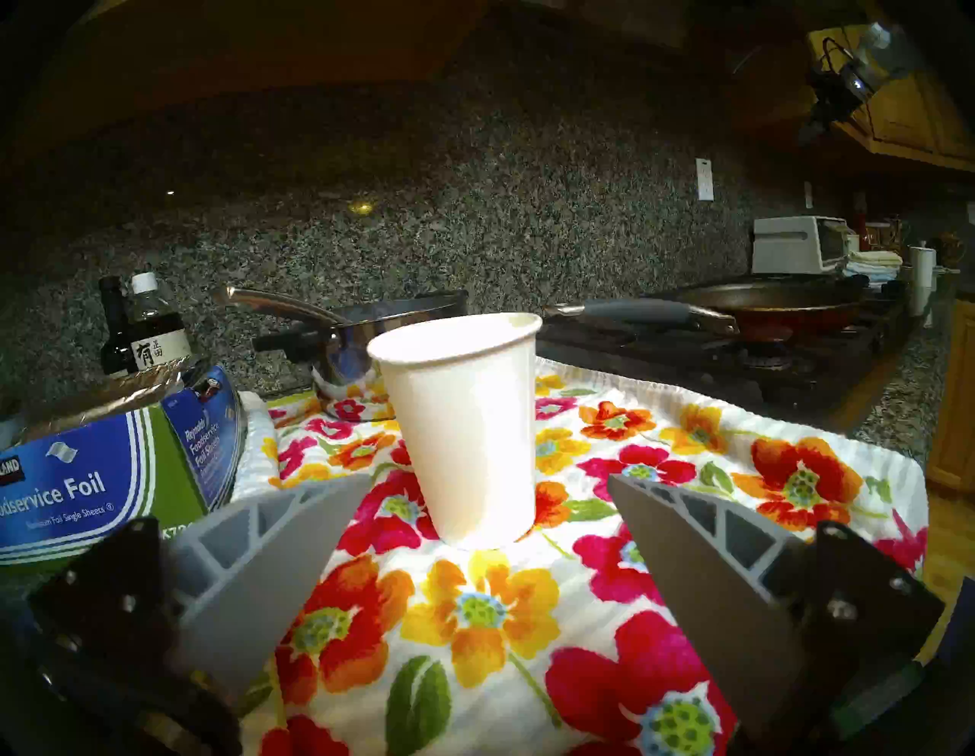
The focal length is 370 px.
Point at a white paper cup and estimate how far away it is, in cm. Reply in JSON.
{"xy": [458, 376], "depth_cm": 14.3}
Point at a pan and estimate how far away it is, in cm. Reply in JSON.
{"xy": [827, 295], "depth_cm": 38.3}
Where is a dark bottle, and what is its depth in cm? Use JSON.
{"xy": [157, 334], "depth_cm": 37.8}
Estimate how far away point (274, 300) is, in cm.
26.7
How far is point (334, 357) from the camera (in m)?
0.355
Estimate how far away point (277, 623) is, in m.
0.070
